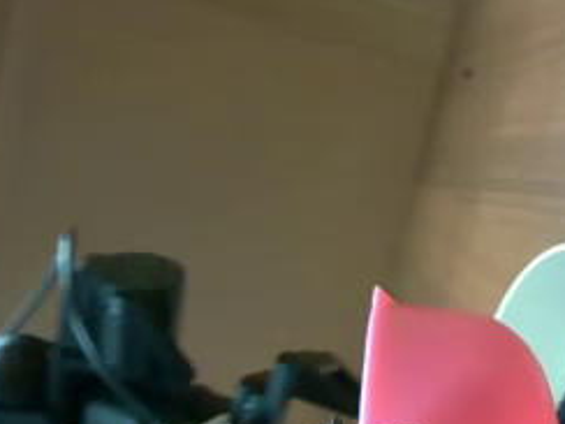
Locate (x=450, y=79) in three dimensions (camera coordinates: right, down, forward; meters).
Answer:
(0.229, -0.179, 0.994)

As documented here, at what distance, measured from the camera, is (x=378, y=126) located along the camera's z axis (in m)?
1.044

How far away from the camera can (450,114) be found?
0.957 metres

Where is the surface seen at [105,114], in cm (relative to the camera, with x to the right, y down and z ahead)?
(-23.2, -13.1, 103.3)

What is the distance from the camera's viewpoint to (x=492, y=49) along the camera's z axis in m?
0.839

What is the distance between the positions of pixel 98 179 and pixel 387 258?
412mm

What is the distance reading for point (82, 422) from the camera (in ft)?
1.543

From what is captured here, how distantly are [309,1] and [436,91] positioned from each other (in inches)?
8.51

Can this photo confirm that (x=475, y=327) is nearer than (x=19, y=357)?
Yes

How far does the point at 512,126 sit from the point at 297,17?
16.20 inches

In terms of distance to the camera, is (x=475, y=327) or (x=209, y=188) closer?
(x=475, y=327)

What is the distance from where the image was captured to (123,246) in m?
1.057

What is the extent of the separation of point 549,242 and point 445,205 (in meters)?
0.299

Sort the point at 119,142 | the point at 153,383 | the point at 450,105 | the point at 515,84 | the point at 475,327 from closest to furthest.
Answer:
the point at 475,327 < the point at 153,383 < the point at 515,84 < the point at 450,105 < the point at 119,142

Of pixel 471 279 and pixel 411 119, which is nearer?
pixel 471 279

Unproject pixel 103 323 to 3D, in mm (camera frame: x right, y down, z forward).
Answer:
(-101, 64, 450)

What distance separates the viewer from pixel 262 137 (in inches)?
41.07

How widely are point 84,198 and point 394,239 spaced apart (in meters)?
0.429

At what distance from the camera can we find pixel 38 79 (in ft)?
3.361

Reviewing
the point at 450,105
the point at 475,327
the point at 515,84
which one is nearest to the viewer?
the point at 475,327

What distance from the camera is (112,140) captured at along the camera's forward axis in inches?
40.83

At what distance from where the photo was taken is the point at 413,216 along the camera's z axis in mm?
1021

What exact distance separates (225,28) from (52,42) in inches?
8.93
